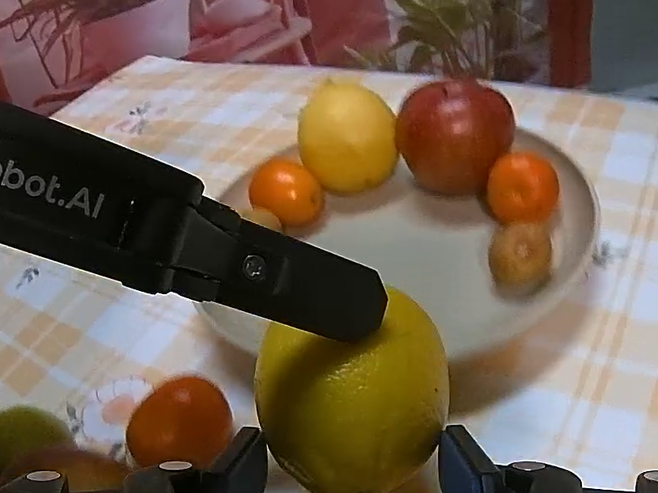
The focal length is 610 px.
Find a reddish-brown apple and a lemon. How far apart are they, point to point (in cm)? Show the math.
Reddish-brown apple: at (454, 127), depth ≈ 27.6 cm
Lemon: at (346, 124), depth ≈ 30.3 cm
Difference in the image plane ≈ 5.2 cm
Depth difference = 30.3 − 27.6 = 2.7 cm
Straight-line distance = √(difference in the image plane² + depth difference²) = √(5.2² + 2.7²) = 5.9 cm
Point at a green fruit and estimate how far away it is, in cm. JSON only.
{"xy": [18, 430], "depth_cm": 20.2}
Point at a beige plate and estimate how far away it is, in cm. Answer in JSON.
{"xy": [427, 244], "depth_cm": 29.1}
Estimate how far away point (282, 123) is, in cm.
43.2
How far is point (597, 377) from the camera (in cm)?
21.9
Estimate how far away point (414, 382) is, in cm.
13.6
